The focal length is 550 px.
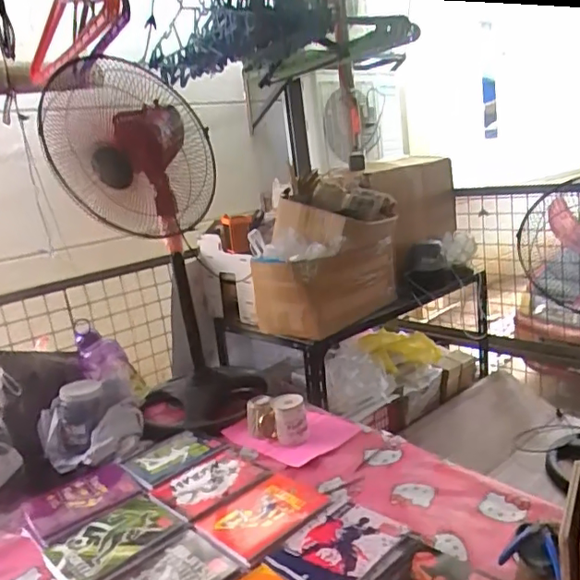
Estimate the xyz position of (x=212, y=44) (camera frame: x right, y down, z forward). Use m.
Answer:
(-0.188, -0.598, 1.336)

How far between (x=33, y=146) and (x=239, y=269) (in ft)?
3.53

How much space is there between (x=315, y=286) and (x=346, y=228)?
0.18m

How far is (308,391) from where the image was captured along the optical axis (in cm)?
146.1

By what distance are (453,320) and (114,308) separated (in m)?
1.21

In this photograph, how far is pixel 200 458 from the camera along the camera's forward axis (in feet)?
3.78

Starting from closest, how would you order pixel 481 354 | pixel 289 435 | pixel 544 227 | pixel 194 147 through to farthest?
1. pixel 194 147
2. pixel 289 435
3. pixel 544 227
4. pixel 481 354

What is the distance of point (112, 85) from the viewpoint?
3.458 ft

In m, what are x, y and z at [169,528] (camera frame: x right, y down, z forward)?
(-0.208, 0.412, 0.946)

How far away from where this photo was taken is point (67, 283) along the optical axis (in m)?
1.51

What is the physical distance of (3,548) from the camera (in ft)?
3.24

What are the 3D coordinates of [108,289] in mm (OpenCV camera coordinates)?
(-508, -1, 1533)

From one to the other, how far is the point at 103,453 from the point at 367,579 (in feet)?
2.24

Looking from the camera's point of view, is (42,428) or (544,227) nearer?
(42,428)

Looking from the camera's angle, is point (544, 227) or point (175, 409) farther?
point (544, 227)

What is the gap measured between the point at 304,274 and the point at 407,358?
56.5 cm

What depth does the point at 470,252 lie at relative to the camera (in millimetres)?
1861

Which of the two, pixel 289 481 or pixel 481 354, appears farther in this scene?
pixel 481 354

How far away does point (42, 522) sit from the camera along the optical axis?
40.98 inches

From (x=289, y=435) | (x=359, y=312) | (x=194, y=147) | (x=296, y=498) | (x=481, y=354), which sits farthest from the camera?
(x=481, y=354)

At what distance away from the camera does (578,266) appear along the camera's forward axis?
1.68 metres

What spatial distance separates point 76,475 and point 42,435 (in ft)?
0.50

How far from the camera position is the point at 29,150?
209.9 cm
